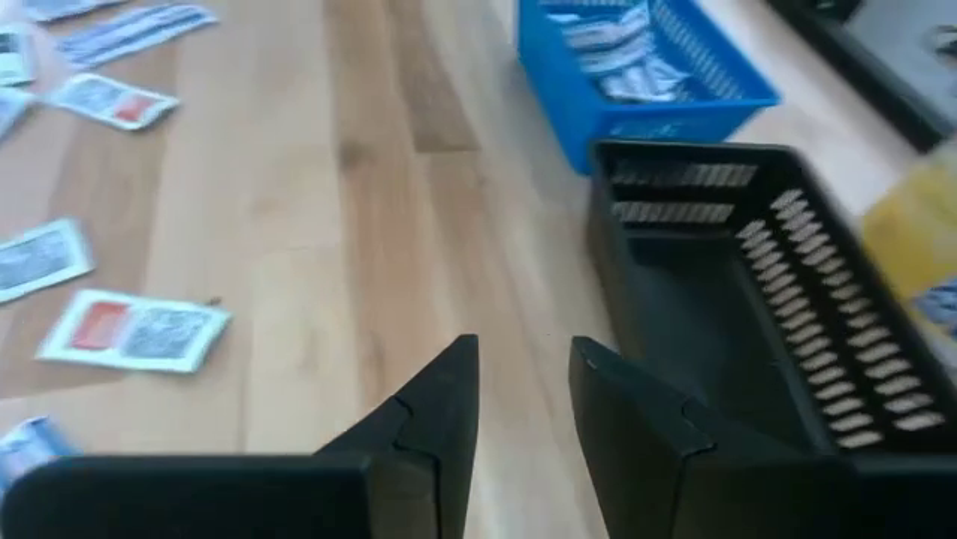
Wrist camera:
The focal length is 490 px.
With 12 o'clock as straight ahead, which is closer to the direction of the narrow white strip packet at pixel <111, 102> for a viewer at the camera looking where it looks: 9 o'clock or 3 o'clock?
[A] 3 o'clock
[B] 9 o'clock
B
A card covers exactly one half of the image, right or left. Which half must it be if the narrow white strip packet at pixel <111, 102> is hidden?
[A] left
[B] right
A
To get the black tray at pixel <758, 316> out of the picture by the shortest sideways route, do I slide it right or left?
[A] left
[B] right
B
